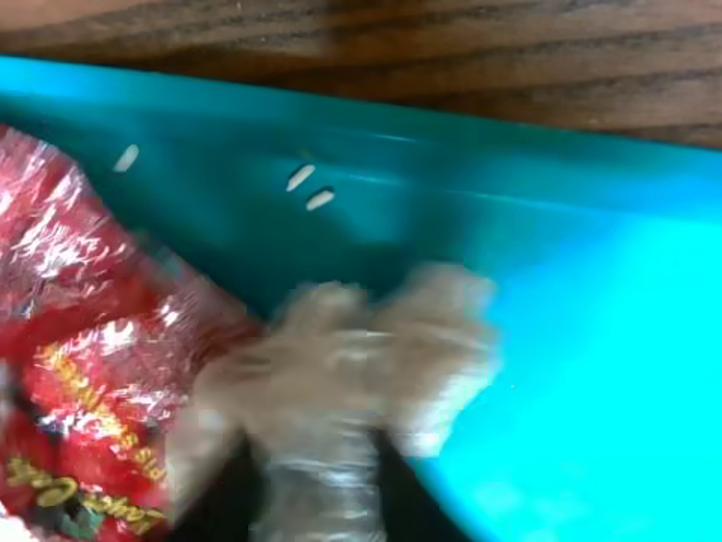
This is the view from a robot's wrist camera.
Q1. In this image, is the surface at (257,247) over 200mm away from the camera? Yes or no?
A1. no

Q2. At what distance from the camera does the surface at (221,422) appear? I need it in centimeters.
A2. That's 8.3cm.

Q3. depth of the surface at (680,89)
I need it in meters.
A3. It's about 0.087m away.

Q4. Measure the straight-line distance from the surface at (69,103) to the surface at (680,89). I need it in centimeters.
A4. Somewhere around 10.7cm.

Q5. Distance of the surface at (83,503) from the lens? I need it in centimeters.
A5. Roughly 9.4cm.

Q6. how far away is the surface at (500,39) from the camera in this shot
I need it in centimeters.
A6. It's about 8.5cm away.

